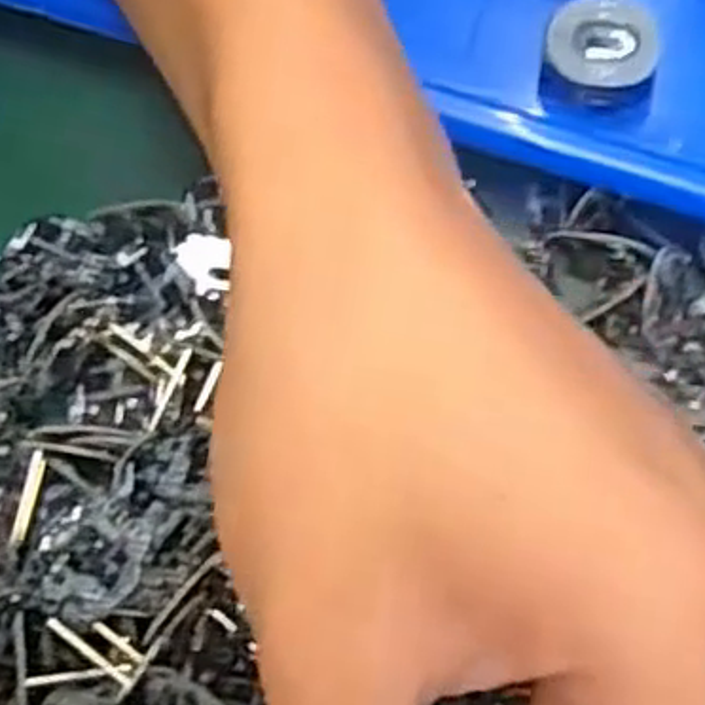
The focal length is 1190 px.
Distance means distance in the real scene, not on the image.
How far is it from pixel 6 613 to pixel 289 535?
11.8cm

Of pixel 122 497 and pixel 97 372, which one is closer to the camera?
pixel 122 497

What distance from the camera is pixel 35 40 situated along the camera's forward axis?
322mm

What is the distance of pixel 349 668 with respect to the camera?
0.523 ft

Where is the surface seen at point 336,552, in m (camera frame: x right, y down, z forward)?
(-0.002, 0.026, 0.158)

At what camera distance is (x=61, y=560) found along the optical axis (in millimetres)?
251

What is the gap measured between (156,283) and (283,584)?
139 millimetres

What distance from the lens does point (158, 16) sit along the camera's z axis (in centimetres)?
21.6

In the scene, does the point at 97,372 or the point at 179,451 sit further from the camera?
the point at 97,372

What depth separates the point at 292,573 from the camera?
0.162m

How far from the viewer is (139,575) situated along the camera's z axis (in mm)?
250

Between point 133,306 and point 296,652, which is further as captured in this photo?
point 133,306

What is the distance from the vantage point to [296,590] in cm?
16.2

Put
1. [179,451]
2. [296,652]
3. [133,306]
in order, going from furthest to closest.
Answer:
1. [133,306]
2. [179,451]
3. [296,652]

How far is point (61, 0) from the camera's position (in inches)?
11.34

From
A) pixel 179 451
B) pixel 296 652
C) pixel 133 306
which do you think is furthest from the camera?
pixel 133 306

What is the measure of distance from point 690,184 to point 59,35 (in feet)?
0.560

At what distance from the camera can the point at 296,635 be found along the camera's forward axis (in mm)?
162

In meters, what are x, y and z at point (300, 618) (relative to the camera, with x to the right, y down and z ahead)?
(-0.007, 0.035, 0.161)

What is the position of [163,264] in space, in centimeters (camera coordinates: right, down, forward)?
(-4.4, -2.1, 28.7)

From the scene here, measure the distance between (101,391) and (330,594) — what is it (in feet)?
0.468

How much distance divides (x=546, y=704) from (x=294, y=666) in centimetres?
5.6
